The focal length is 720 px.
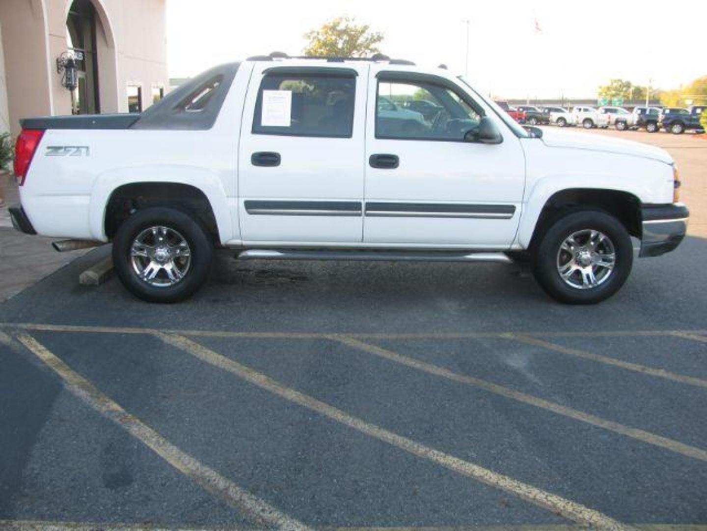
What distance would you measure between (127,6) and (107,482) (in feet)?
64.2

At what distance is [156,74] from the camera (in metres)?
23.9

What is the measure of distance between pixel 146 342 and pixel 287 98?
2.30 meters

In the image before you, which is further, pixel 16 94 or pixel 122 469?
pixel 16 94

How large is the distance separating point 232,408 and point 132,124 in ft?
9.52

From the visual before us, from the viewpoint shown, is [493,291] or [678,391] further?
[493,291]

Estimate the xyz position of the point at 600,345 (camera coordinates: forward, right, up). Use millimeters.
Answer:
(5434, 1860, -600)

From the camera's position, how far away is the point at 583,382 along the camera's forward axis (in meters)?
4.70

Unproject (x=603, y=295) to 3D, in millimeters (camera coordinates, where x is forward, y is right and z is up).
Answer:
(6410, 2215, -268)

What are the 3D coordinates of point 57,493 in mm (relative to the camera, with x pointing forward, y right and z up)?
(3299, -1351, -1039)

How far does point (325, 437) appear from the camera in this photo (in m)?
3.87

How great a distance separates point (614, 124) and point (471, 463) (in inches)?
2173

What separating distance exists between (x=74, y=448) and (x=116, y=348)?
1523 mm

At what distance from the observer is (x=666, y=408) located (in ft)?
14.1

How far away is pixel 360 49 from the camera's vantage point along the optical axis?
1969 inches

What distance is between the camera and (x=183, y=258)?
6.30 meters

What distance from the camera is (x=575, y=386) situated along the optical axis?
4625 millimetres

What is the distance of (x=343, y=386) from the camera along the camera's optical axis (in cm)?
456

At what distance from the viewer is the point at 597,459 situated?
3689 mm

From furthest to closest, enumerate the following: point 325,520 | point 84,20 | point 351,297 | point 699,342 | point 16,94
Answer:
point 84,20
point 16,94
point 351,297
point 699,342
point 325,520

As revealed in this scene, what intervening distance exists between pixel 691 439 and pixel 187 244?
4107 millimetres

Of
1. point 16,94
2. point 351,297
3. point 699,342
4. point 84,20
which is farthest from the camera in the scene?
point 84,20

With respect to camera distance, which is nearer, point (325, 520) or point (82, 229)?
point (325, 520)
